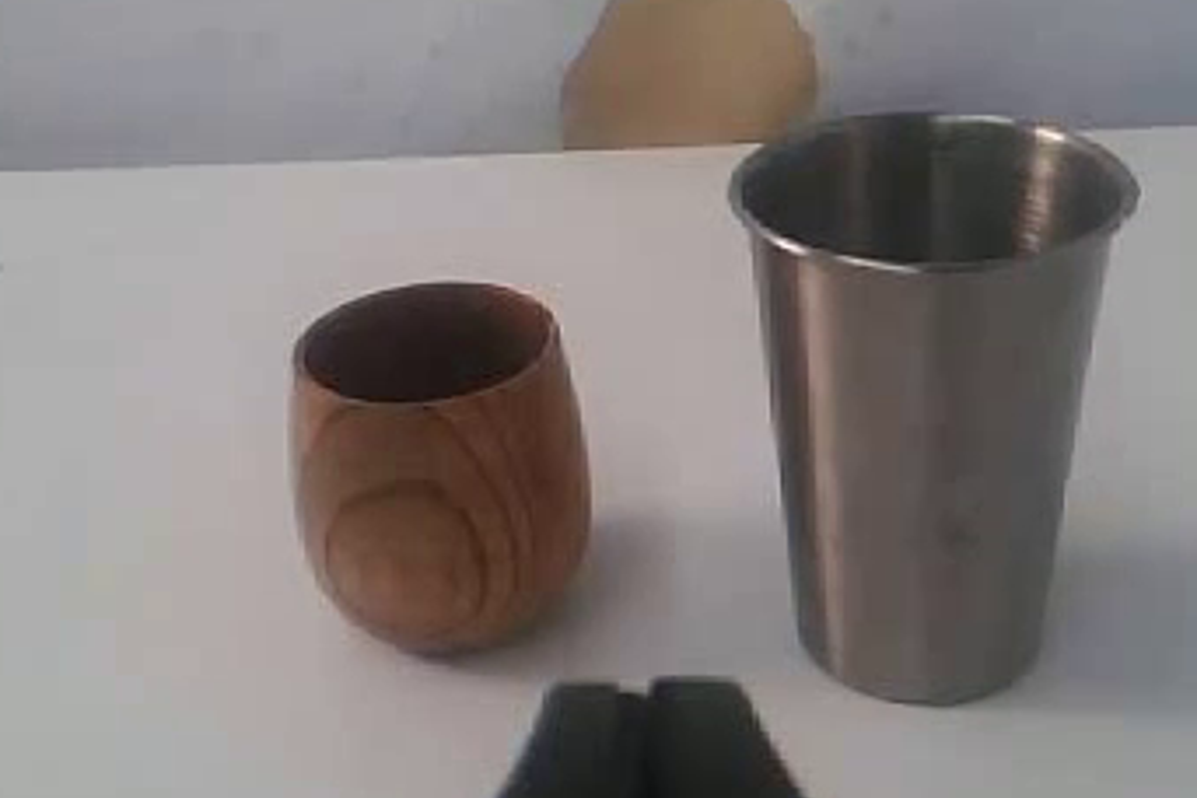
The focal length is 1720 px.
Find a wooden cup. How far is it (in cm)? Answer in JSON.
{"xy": [435, 414], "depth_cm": 37.8}
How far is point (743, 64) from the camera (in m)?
0.71
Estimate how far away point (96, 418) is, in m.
0.53
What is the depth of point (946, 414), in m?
0.35
